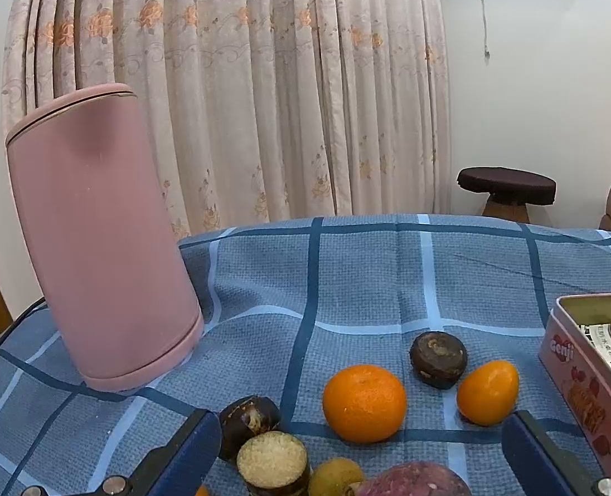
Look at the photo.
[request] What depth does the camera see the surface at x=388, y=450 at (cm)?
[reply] 15.7cm
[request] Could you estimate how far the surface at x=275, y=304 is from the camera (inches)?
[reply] 11.5in
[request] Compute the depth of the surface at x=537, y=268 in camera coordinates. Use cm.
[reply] 26.4cm
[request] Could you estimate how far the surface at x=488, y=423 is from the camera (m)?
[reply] 0.153m
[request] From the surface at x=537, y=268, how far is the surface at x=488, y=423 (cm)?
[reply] 17.9cm
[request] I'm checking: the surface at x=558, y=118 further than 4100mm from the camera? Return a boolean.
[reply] False
